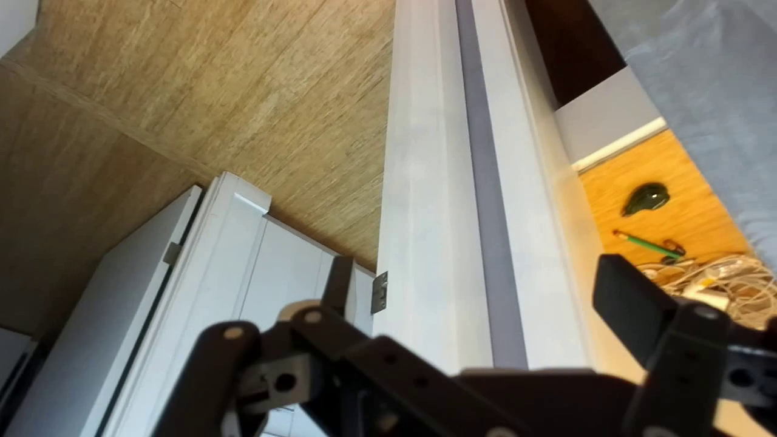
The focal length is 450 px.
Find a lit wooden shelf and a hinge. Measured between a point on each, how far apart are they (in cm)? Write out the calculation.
Lit wooden shelf: at (613, 195), depth ≈ 72.3 cm
Hinge: at (379, 293), depth ≈ 61.1 cm
Difference in the image plane ≈ 40.3 cm
Depth difference = 72.3 − 61.1 = 11.2 cm
Distance = √(difference in the image plane² + depth difference²) = √(40.3² + 11.2²) = 41.8 cm
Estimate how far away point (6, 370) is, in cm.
346.1
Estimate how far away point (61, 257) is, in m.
2.613
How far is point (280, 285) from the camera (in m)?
1.884
